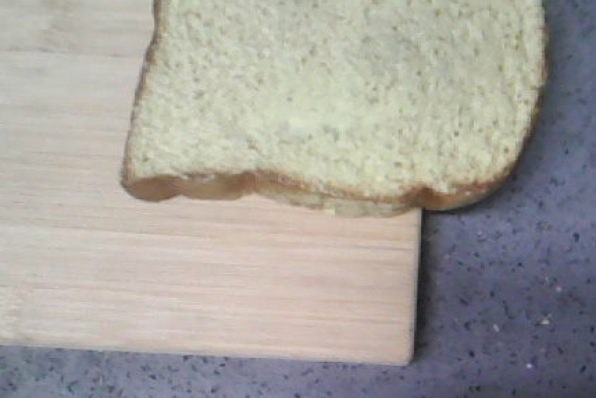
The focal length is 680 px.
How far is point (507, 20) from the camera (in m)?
0.246
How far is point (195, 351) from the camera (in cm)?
24.2
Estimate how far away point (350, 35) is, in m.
0.246
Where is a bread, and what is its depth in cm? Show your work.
Position in the image: (335, 86)
Opposite edges: (136, 94), (539, 94)
Span in the image = 539 - 136 = 403 px
True span ≈ 14.1 cm
Depth = focal length · true span / span in the image = 680 · 14.1 / 403 = 23.8 cm
